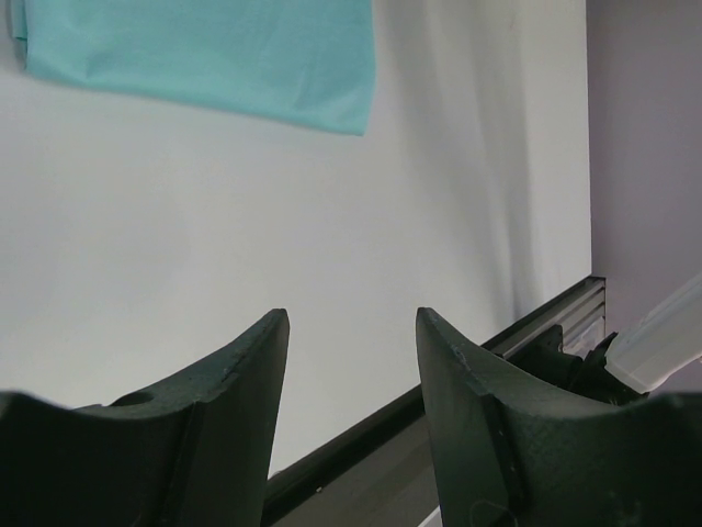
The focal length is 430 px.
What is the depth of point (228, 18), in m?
0.279
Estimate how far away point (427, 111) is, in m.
0.437
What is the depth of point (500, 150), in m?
0.536
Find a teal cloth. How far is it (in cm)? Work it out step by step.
Pixel: (293, 60)
Edge pixels: (26, 67), (374, 67)
Span in pixels = 374 - 26 = 348 px
Real span ≈ 25.1 cm
Depth = focal length * real span / span in pixels = 430 * 25.1 / 348 = 31.0 cm
